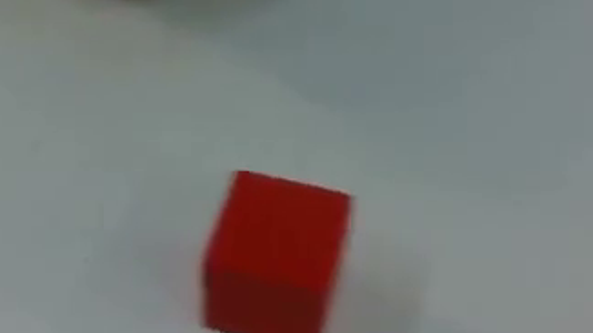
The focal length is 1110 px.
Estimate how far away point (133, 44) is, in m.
0.567
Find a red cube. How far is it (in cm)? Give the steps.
Position in the image: (281, 232)
Edge pixels: (209, 245), (335, 275)
Size in the image = sqrt((335 - 209)^2 + (275 - 245)^2) = 130 px
True size ≈ 4.8 cm
Depth = focal length * true size / size in the image = 1110 * 4.8 / 130 = 41.0 cm
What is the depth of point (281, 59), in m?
0.557
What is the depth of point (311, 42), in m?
0.564
